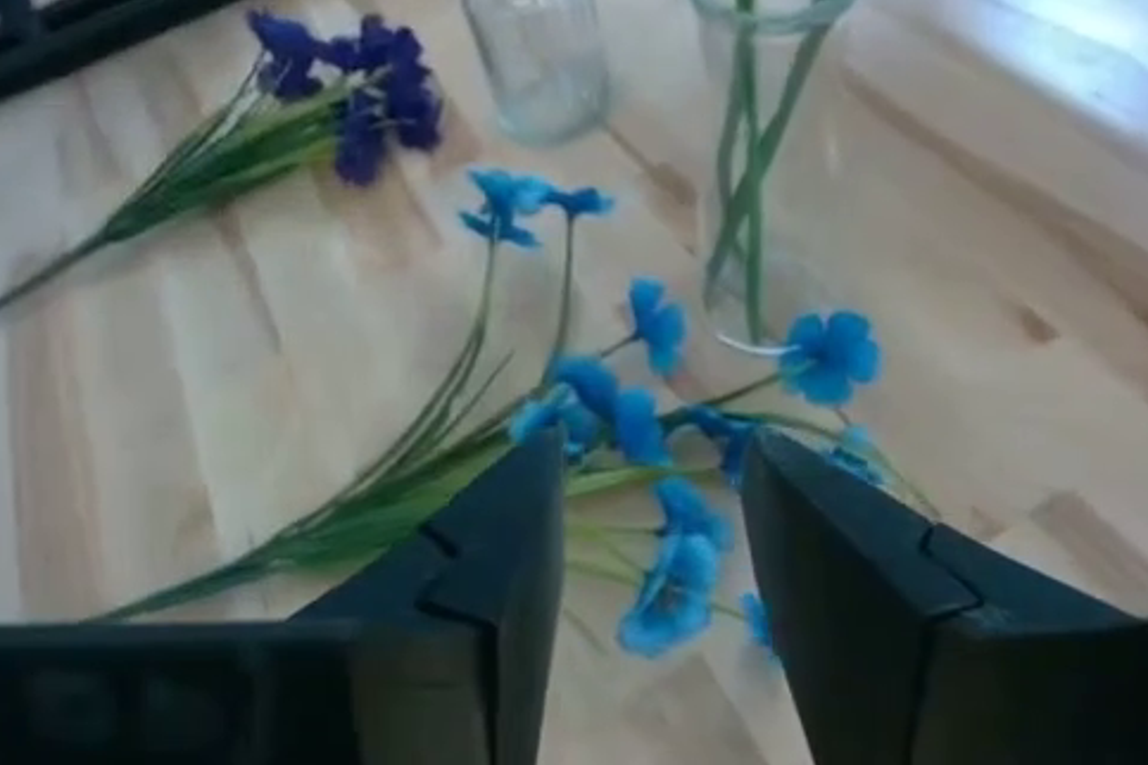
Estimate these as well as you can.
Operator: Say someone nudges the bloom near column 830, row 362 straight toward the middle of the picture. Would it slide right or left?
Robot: left
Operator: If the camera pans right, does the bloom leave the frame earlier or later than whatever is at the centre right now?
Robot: later
